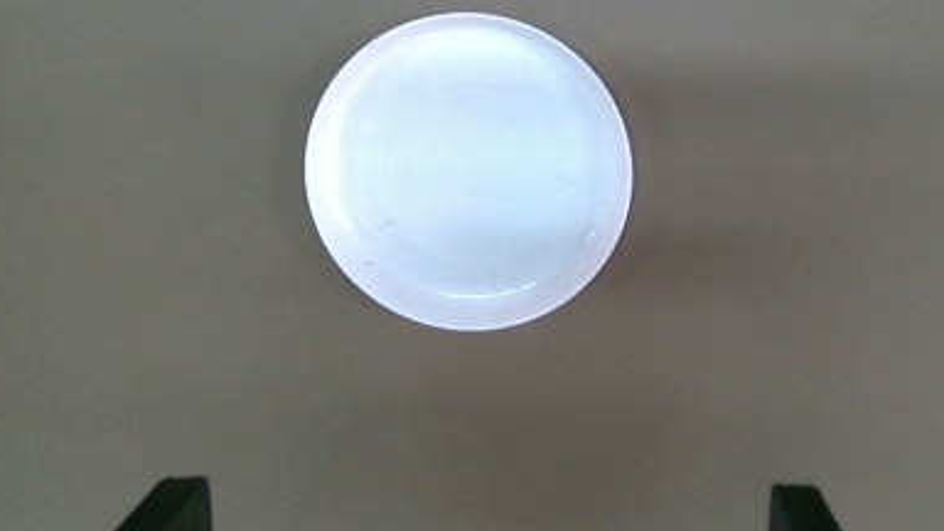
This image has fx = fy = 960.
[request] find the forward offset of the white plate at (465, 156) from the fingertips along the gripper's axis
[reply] 39.3 cm
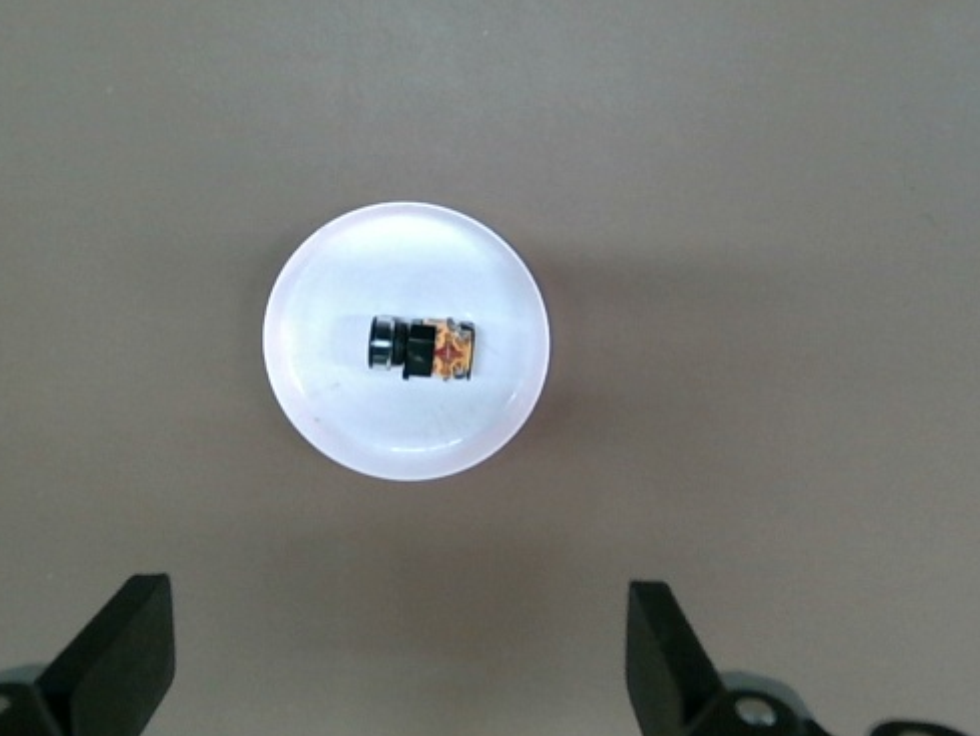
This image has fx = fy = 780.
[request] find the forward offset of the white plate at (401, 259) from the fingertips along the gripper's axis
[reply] 34.9 cm
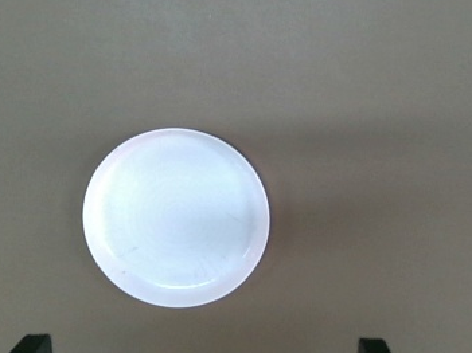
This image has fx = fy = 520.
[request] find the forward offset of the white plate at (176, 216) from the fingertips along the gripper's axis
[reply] 36.6 cm
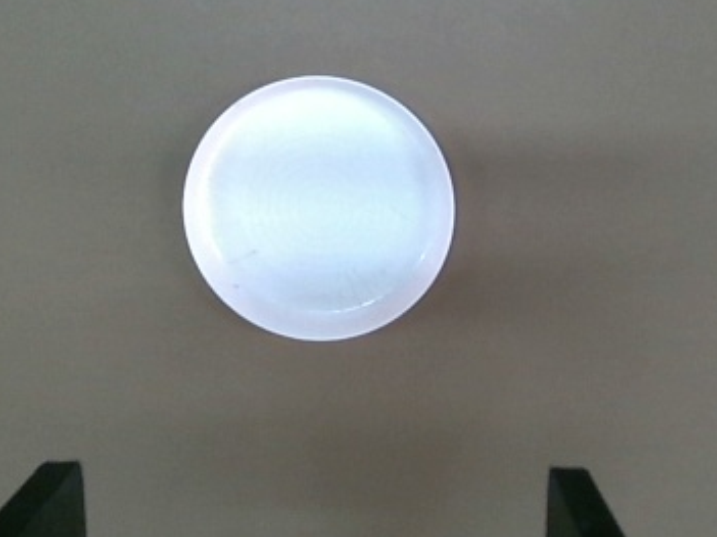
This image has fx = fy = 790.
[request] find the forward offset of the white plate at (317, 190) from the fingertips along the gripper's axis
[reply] 39.4 cm
